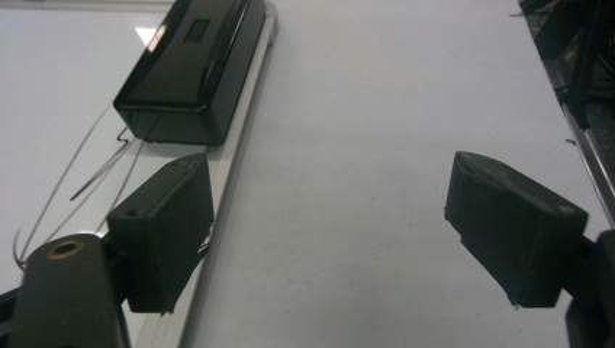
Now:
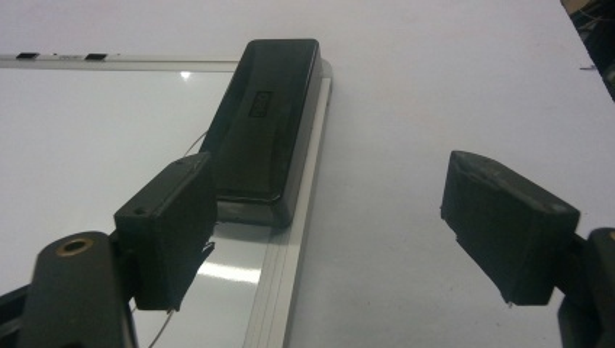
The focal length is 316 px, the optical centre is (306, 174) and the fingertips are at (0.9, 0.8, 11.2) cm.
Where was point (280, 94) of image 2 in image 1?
[217, 21]
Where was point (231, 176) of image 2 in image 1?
[160, 90]
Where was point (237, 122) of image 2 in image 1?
[171, 46]
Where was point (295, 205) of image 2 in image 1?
[228, 125]
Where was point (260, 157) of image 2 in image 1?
[190, 75]
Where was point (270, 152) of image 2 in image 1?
[201, 71]
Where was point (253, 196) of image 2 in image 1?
[177, 106]
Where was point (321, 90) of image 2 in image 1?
[263, 29]
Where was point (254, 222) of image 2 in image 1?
[184, 141]
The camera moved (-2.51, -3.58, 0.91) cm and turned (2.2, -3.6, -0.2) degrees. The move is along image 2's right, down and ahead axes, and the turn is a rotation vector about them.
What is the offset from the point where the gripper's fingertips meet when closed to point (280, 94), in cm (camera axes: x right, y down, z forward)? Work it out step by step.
In image 1: (217, 21)
Lens distortion: small
With the camera's turn undone = (217, 21) rotated by (-2.2, 3.6, 0.2) degrees = (240, 38)
Parallax in y = 38 - 94 = -56 px
Pixels from centre = 38 - 174 = -136 px
Depth = (focal length · move down - pixels from centre · move ahead) / parallax = (316 · (-3.58) - (-136) · 0.91) / (-56) = (-1131.28 - (-123.76)) / (-56) = -1007.52 / (-56) = 18.0 cm
Right of the camera = (x - centre x) · depth / focal length = (280 - 306) · 18.0 / 316 = -1.5 cm
Down from the camera = (y - centre y) · depth / focal length = (94 - 174) · 18.0 / 316 = -4.6 cm
Offset = (right, down, depth) - fingertips = (-1.5, -4.6, 18.0) - (0.9, 0.8, 11.2) = (-2.4, -5.4, 6.8) cm
Between the fingers? no
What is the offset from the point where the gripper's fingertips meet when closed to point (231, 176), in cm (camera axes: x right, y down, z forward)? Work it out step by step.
In image 1: (160, 90)
Lens distortion: small
With the camera's turn undone = (160, 90) rotated by (-2.2, 3.6, 0.2) degrees = (185, 104)
Parallax in y = 104 - 176 = -72 px
Pixels from centre = 104 - 174 = -70 px
Depth = (focal length · move down - pixels from centre · move ahead) / parallax = (316 · (-3.58) - (-70) · 0.91) / (-72) = (-1131.28 - (-63.7)) / (-72) = -1067.58 / (-72) = 14.8 cm
Right of the camera = (x - centre x) · depth / focal length = (231 - 306) · 14.8 / 316 = -3.5 cm
Down from the camera = (y - centre y) · depth / focal length = (176 - 174) · 14.8 / 316 = 0.1 cm
Offset = (right, down, depth) - fingertips = (-3.5, 0.1, 14.8) - (0.9, 0.8, 11.2) = (-4.4, -0.7, 3.6) cm
Between the fingers? no
